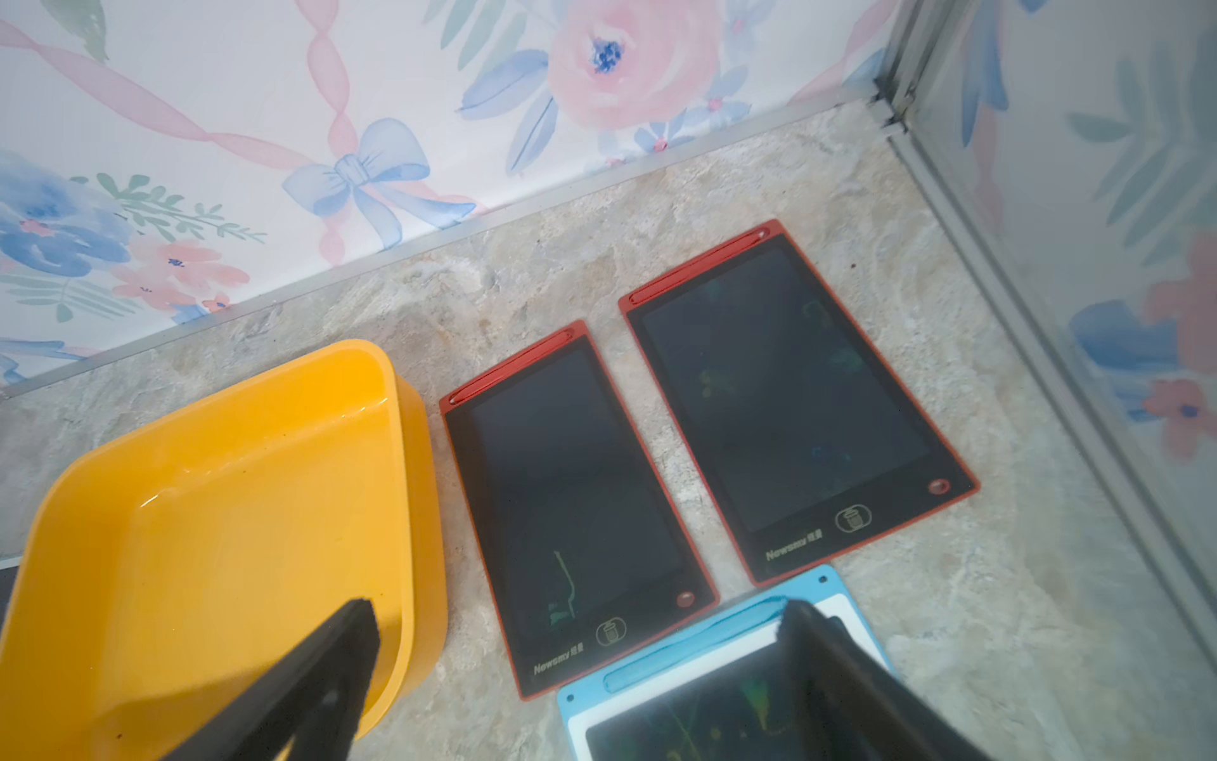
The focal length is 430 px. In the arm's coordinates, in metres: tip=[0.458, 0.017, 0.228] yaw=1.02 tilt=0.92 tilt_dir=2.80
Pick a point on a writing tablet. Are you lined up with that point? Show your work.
Writing tablet: pixel (589, 556)
Spot straight below the gripper: (667, 601)
Error right in the image ≈ -0.052 m
Error up in the image ≈ 0.026 m
Image right, in the arm's axes = (cos(yaw), sin(yaw)) = (cos(1.02), sin(1.02)) = (0.523, 0.852)
Image up, in the arm's axes = (-sin(yaw), cos(yaw)) = (-0.852, 0.523)
Move = error right · image right + error up · image up = -0.052 · (0.523, 0.852) + 0.026 · (-0.852, 0.523) = (-0.049, -0.031) m
New position = tip + move = (0.458, 0.017) + (-0.049, -0.031) = (0.409, -0.014) m
Length of the move = √((-0.049)² + (-0.031)²) = 0.058 m
Lined up (within 0.02 m)? 0.058 ≥ 0.02, so no
